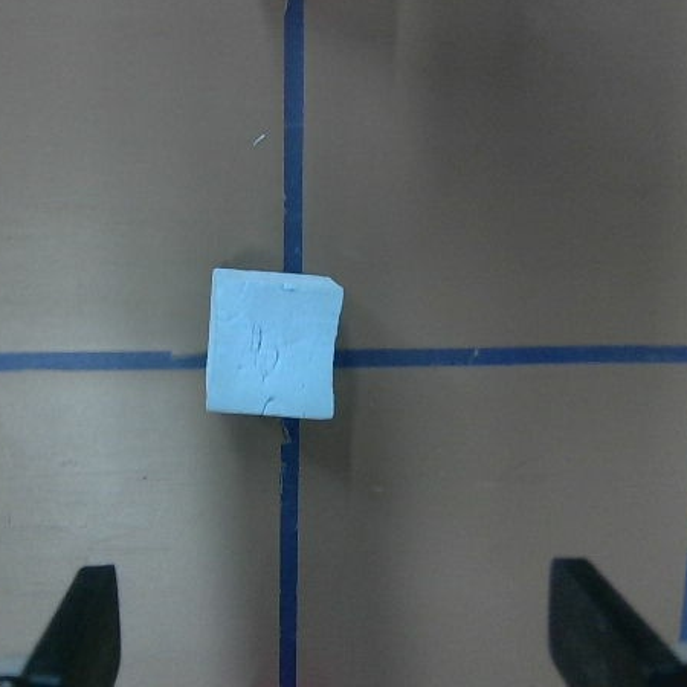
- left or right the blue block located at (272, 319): left
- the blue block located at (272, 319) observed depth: 0.32 metres
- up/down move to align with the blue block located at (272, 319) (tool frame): 0.04 metres up
